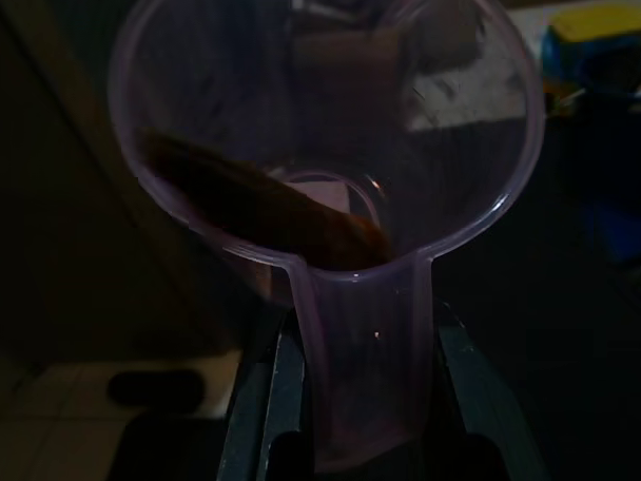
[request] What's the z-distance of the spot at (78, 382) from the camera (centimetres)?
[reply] The camera is 94.6 cm from the spot at (78, 382).
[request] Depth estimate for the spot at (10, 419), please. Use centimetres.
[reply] I'd estimate 91.7 cm.
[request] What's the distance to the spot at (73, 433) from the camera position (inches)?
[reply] That's 34.2 in.
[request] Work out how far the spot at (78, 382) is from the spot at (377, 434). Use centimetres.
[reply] It's about 105.8 cm.
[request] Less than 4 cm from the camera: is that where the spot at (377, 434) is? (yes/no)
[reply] No
